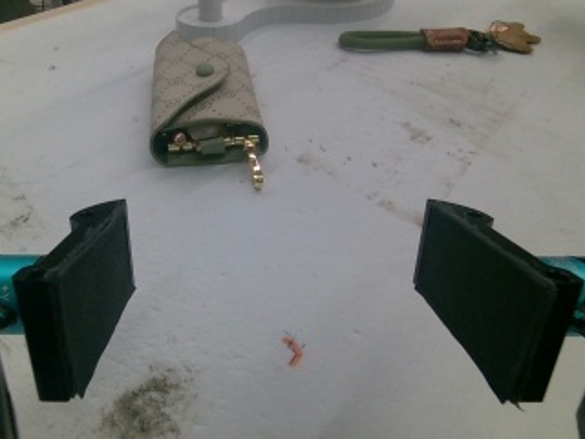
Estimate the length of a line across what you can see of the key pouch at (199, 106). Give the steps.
True size ≈ 6.0 cm
Opposite edges: (152, 99), (260, 116)
Size in the image = sqrt((260 - 152)^2 + (116 - 99)^2) = 109 px
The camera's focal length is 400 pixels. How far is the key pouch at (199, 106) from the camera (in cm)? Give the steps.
Distance = focal length * true size / size in the image = 400 * 6.0 / 109 = 22.0 cm
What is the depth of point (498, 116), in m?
0.255
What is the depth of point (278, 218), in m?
0.189
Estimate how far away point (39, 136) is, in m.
0.234
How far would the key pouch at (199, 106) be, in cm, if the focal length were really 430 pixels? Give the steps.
Distance = focal length * true size / size in the image = 430 * 6.0 / 109 = 23.7 cm
